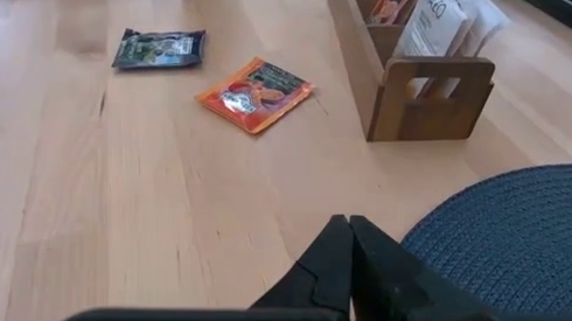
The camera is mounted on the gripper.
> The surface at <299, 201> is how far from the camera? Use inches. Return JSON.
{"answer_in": 9.3}
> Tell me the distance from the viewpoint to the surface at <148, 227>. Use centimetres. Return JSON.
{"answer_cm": 22.2}
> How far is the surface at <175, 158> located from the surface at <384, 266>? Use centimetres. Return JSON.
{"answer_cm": 21.1}
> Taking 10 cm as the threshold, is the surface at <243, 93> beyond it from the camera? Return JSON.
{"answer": true}
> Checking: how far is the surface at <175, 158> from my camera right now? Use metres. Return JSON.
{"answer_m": 0.262}
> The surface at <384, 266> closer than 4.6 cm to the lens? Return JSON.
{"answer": false}
